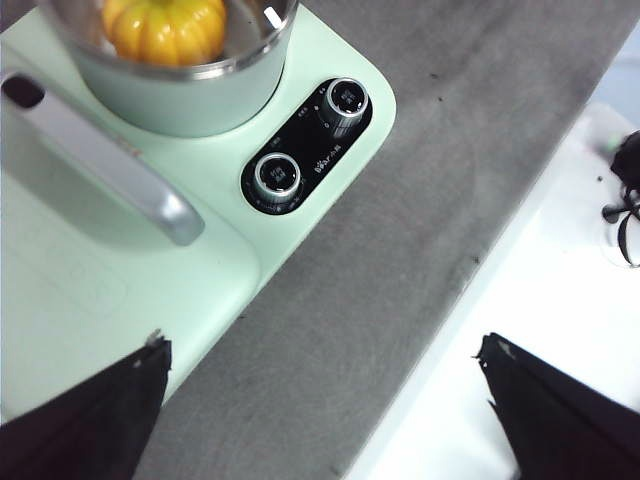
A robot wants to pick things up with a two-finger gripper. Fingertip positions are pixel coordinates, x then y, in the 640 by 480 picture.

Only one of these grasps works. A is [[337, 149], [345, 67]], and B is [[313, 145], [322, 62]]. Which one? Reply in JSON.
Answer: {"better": "A", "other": "slips"}

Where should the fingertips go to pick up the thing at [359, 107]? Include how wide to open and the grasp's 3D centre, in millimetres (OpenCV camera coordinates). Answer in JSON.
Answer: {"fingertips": [[337, 60], [349, 157]], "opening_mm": 81, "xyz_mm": [12, -104, 358]}

